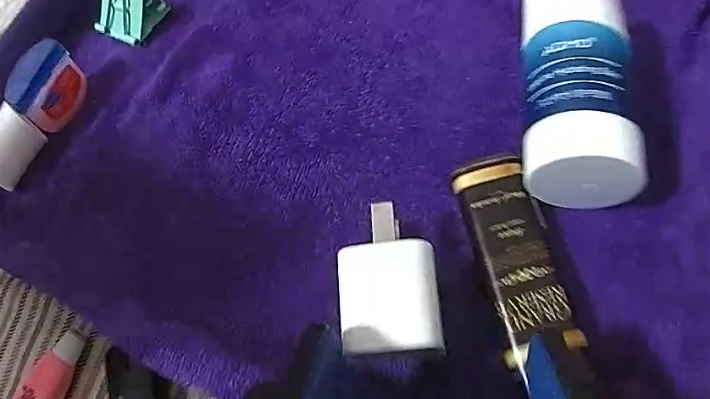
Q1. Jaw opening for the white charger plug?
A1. 2.5 centimetres

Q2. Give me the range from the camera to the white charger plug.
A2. 13.0 centimetres

